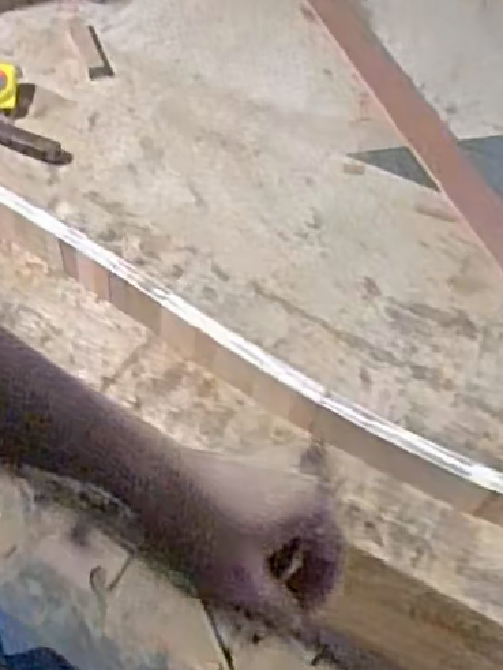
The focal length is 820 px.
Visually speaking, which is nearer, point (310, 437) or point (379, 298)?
point (310, 437)

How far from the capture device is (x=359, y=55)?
3.690ft

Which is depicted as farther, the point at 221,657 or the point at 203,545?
the point at 221,657

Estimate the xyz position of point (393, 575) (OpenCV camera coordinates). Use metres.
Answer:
(0.122, 0.207, 0.741)

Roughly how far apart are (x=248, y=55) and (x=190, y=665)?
3.282 ft

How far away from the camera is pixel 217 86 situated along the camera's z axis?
104.4 centimetres

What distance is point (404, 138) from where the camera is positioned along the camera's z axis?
1.016m

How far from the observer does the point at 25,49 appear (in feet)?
3.476

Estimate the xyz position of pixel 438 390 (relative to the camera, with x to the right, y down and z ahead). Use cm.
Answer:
(18.2, 5.4, 82.6)

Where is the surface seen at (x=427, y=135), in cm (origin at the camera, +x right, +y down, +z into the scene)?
(21.7, -24.7, 102.5)

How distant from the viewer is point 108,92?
3.345 feet

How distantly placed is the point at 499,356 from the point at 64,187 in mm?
504

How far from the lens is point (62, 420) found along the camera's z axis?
45.3 cm

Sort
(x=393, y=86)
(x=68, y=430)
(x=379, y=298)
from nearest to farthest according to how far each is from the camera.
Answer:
(x=68, y=430) < (x=379, y=298) < (x=393, y=86)

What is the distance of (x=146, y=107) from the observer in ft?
3.324

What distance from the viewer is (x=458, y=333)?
2.821ft

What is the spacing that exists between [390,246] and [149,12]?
49.9 cm

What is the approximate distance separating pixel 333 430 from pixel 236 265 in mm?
211

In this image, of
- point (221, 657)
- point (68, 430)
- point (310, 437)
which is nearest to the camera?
point (68, 430)

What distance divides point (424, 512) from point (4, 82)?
689 millimetres

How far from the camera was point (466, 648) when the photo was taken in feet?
2.569

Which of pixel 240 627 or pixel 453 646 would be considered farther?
pixel 240 627

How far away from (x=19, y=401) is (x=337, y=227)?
554mm
